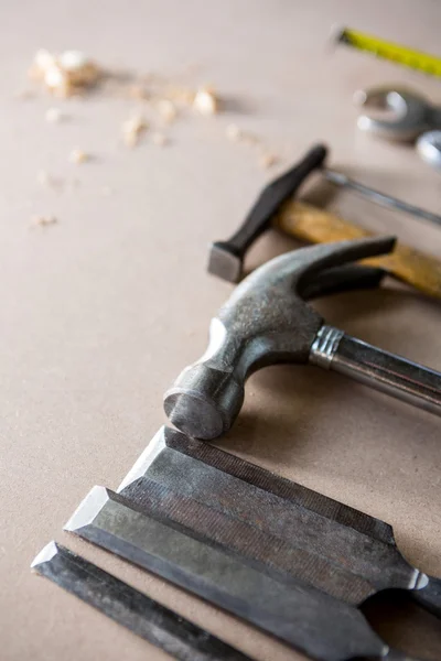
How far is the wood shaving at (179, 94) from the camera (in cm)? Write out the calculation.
Edges: (165, 92), (194, 99)
Actual span: about 2.0 cm
Apparent span = sqrt((194 - 165)^2 + (99 - 92)^2) = 30 px
Focal length: about 1100 px
Depth = focal length * actual span / apparent span = 1100 * 2.0 / 30 = 73.3 cm
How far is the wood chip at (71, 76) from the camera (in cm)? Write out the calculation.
Edges: (29, 73), (103, 73)
Actual span: about 4.8 cm
Apparent span = 103 - 29 = 74 px
Depth = focal length * actual span / apparent span = 1100 * 4.8 / 74 = 71.4 cm
